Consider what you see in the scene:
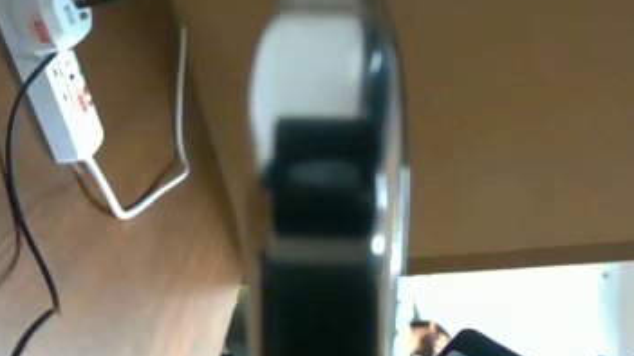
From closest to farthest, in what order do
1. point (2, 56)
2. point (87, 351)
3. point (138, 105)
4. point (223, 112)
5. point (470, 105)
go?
point (2, 56), point (87, 351), point (138, 105), point (470, 105), point (223, 112)

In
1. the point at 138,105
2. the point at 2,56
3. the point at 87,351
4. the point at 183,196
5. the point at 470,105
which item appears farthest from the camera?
the point at 470,105

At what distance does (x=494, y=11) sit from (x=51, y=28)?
22.84 inches

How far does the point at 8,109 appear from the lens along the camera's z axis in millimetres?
480

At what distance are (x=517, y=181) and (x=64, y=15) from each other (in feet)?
2.293

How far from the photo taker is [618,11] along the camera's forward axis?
784 millimetres

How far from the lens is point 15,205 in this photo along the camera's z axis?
47.3 cm

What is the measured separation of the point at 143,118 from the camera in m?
0.726

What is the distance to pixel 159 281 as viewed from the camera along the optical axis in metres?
0.708

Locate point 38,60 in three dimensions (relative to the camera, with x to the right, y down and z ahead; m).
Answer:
(-0.232, -0.098, 0.495)

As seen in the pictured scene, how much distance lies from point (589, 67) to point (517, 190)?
21.8 centimetres

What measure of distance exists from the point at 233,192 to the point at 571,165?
1.828ft

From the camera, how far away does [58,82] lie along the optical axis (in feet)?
1.681

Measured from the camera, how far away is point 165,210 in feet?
2.453

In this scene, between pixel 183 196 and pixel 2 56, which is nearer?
pixel 2 56

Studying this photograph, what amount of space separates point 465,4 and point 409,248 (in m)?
0.416

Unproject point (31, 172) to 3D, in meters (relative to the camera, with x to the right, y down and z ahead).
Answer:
(-0.239, -0.005, 0.499)

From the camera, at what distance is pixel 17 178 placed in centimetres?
48.0

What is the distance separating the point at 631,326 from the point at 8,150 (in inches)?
134.01

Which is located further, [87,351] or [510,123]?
[510,123]

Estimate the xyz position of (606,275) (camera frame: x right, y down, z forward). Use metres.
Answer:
(1.514, 0.510, 3.012)

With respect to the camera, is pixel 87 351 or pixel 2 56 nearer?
pixel 2 56

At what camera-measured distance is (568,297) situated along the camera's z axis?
308.0 centimetres
